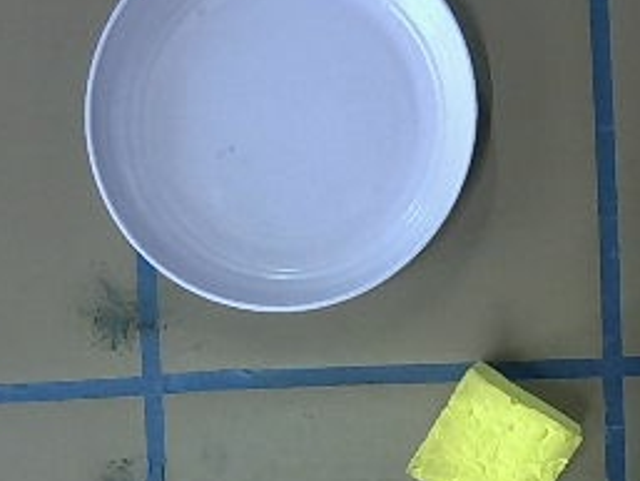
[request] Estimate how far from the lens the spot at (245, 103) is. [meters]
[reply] The depth is 0.613 m.
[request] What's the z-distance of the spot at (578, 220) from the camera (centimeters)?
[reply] Roughly 58.1 cm from the viewpoint.
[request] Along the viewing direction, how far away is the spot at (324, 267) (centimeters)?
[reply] 59.5 cm, roughly.
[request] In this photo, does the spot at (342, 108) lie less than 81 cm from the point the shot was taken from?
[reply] yes
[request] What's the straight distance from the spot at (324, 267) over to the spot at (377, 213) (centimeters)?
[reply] Around 3.9 cm.
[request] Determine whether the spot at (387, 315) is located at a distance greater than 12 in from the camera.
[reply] yes
